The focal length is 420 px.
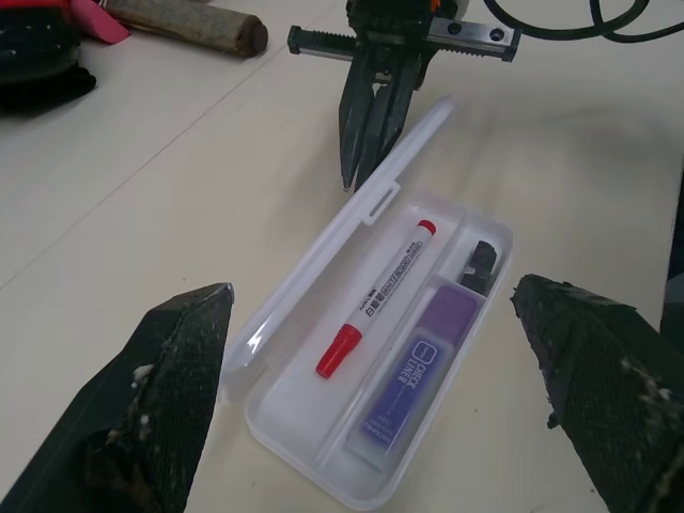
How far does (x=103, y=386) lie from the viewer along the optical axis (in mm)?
61

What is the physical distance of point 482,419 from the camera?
0.738 ft

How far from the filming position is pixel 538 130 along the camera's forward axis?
0.35 meters

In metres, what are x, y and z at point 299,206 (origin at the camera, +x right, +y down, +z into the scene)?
(-0.031, -0.038, 0.314)

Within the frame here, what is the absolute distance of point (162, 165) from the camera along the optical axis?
35.0 centimetres

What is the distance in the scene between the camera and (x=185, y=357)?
7.2 cm

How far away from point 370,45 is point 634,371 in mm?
190

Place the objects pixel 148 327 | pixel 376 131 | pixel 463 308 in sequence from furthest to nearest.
pixel 463 308
pixel 376 131
pixel 148 327

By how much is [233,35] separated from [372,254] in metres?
0.28

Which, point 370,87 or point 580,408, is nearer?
point 580,408

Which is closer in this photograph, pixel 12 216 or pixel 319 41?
pixel 319 41

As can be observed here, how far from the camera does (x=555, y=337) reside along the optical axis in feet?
0.28

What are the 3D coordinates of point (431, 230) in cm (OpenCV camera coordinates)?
(6.2, -2.0, 29.7)

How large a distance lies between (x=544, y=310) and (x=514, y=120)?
315mm

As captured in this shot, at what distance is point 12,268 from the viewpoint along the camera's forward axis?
30.0 centimetres

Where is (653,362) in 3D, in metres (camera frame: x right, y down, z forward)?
(0.047, 0.016, 0.063)

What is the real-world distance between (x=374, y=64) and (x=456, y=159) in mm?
146

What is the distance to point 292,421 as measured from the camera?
227 millimetres

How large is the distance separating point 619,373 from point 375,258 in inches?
8.74

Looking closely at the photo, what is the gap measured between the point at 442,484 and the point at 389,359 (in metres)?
0.07

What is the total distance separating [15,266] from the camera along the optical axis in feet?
0.99

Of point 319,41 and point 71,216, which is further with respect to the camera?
point 71,216

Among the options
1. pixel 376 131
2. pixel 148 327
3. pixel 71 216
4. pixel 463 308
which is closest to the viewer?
pixel 148 327
